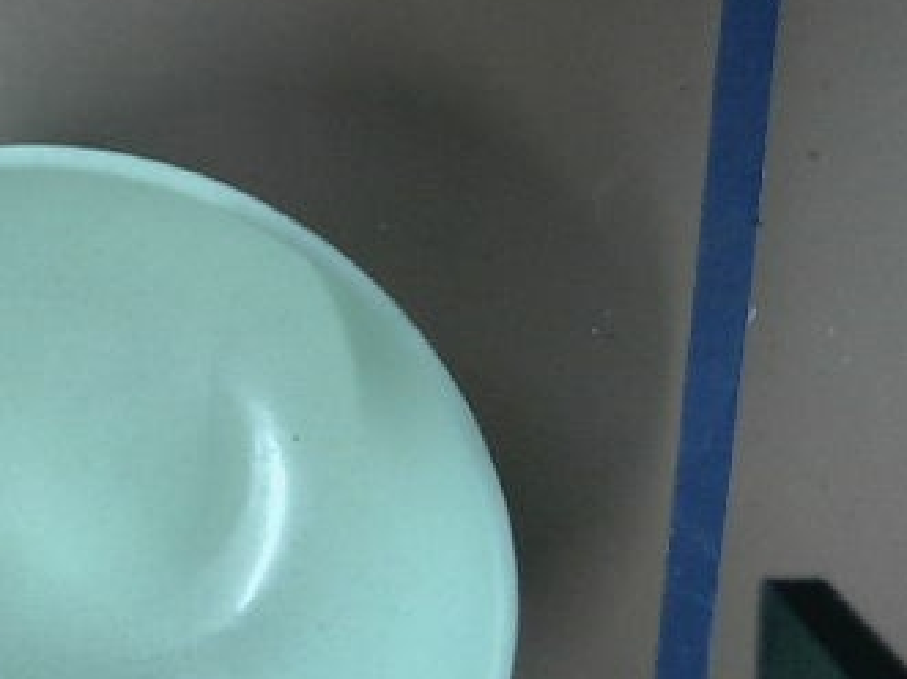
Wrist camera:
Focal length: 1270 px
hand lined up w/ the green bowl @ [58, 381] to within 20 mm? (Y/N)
N

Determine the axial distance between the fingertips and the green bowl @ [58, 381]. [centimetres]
Approximately 6.8 cm.

